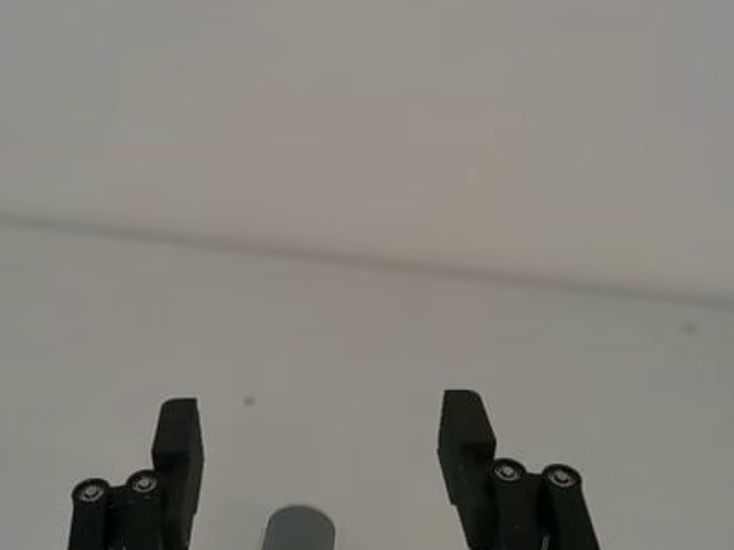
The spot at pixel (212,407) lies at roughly 36.1 cm from the camera.
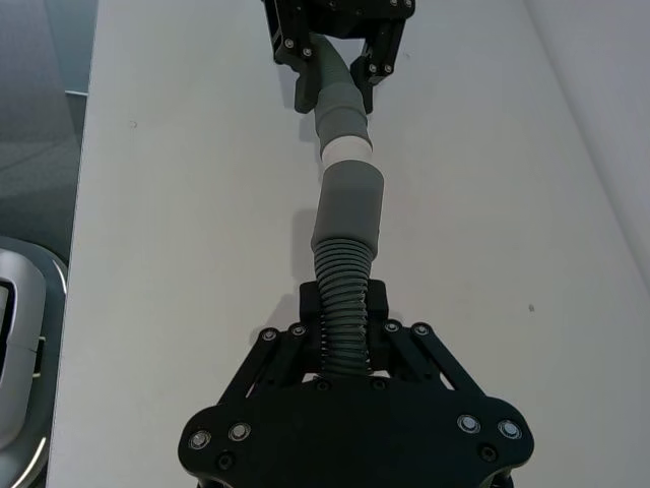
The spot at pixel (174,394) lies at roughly 22.0 cm from the camera.
